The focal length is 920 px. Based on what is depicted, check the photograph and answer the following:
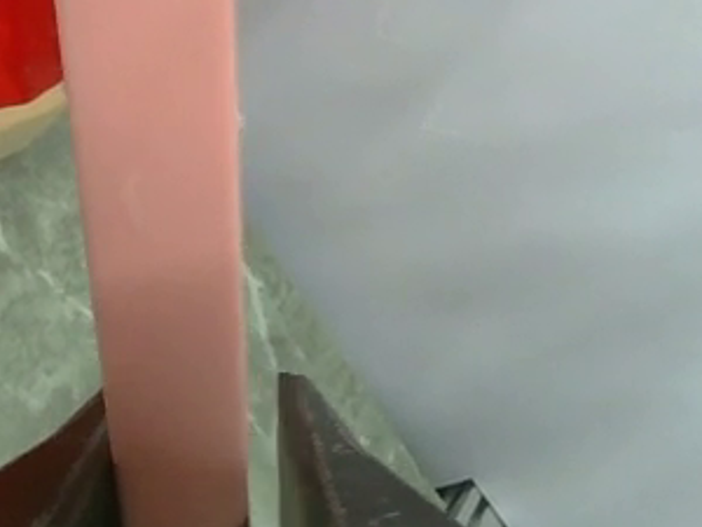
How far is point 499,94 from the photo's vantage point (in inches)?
21.85

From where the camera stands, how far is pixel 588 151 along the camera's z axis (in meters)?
0.549

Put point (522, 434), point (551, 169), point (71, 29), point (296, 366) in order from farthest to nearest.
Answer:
point (522, 434) > point (296, 366) > point (551, 169) > point (71, 29)

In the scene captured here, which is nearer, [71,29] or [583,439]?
[71,29]

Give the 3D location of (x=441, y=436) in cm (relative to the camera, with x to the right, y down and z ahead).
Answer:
(6.5, 12.8, 68.4)

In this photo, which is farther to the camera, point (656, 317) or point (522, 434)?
point (522, 434)

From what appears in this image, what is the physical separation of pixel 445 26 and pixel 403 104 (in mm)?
55

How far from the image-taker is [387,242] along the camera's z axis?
62.7 centimetres

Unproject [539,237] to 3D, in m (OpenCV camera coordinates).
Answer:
(0.116, -0.016, 0.584)

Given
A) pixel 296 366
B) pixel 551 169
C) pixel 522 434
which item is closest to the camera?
pixel 551 169

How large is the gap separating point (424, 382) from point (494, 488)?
0.329 feet

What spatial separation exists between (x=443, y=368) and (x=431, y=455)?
0.262 ft

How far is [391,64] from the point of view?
573mm

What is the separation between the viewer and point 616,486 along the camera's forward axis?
25.39 inches

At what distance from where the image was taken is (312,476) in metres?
0.098

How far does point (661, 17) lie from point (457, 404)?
295mm

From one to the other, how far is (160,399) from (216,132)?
3.3 cm

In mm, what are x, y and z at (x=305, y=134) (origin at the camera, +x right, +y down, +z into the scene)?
(-31, -86, 616)

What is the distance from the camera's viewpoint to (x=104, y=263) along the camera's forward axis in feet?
0.310

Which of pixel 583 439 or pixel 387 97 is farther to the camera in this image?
pixel 583 439

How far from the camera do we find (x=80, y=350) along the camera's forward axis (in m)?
0.483

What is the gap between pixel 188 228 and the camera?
0.093 m

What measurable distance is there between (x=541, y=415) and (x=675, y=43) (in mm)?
263
